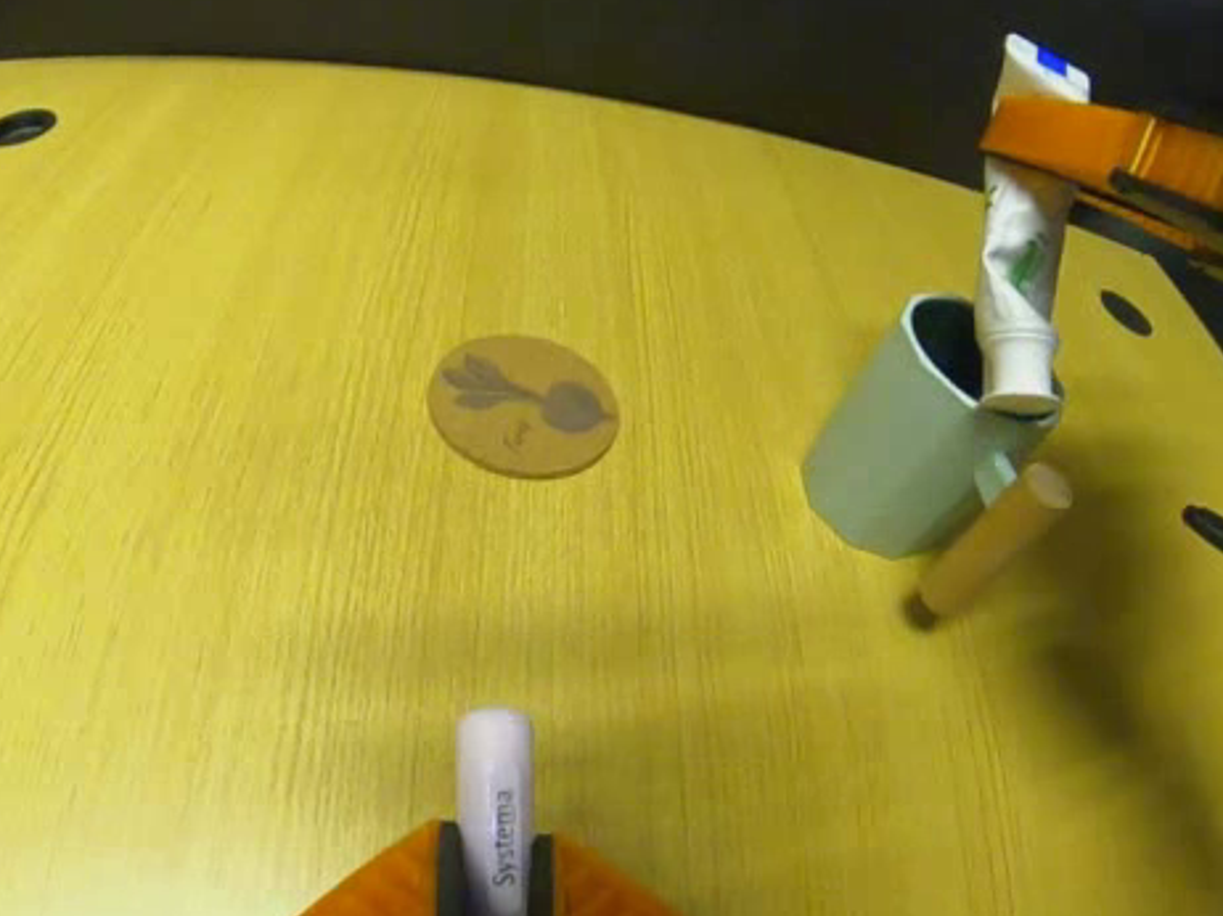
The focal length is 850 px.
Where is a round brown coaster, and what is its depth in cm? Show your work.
Location: (522, 406)
Opposite edges: (427, 407), (620, 407)
Size in the image = 620 - 427 = 193 px
Real size ~ 8.2 cm
Distance = focal length * real size / size in the image = 850 * 8.2 / 193 = 36.1 cm
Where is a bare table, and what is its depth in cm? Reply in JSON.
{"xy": [6, 591], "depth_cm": 25.8}
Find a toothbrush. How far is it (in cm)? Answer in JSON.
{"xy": [493, 811], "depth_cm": 13.8}
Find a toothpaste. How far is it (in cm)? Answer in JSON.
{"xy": [1023, 252], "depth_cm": 22.3}
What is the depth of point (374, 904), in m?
0.114
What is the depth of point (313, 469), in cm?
31.5
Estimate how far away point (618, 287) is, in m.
0.418
